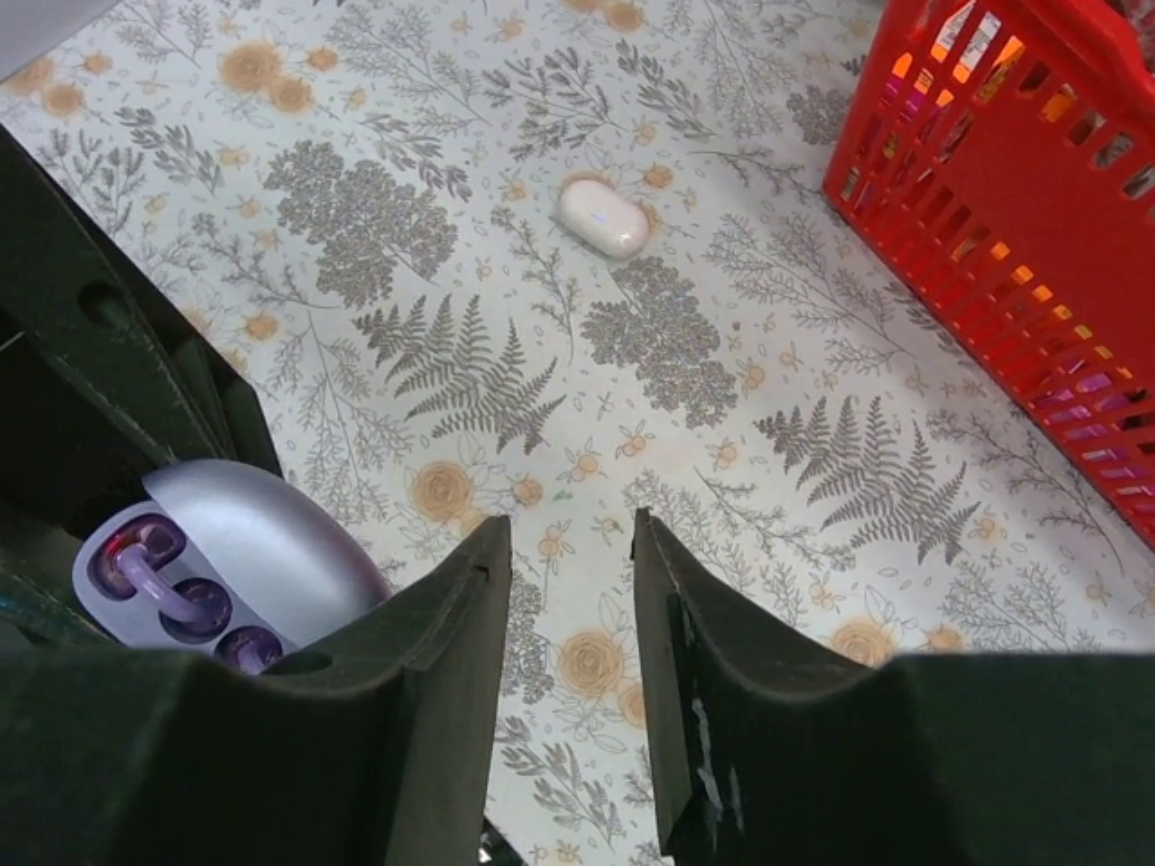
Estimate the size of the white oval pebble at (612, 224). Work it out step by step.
Real span ≈ 7.0 cm
Edge pixels: (560, 191), (644, 245)
Span in pixels = √((644 − 560)² + (245 − 191)²) = 100 px
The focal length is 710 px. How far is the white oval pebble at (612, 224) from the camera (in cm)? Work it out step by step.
Depth = focal length × real span ÷ span in pixels = 710 × 7.0 ÷ 100 = 49.7 cm
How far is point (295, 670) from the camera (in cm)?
7.1
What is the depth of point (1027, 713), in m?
0.032
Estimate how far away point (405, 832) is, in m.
0.068
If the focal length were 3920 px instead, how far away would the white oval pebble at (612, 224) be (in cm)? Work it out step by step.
Depth = focal length × real span ÷ span in pixels = 3920 × 7.0 ÷ 100 = 274.4 cm
